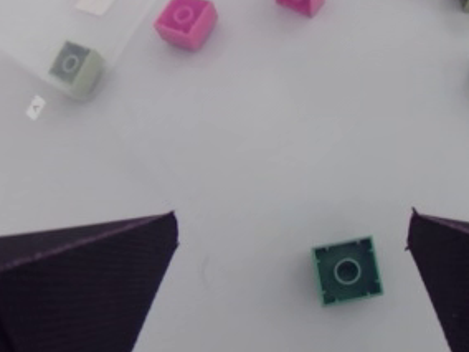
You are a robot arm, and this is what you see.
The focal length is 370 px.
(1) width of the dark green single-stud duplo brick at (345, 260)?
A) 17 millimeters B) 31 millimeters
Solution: B)
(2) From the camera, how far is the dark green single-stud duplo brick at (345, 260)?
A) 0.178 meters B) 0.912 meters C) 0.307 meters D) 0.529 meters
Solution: A)
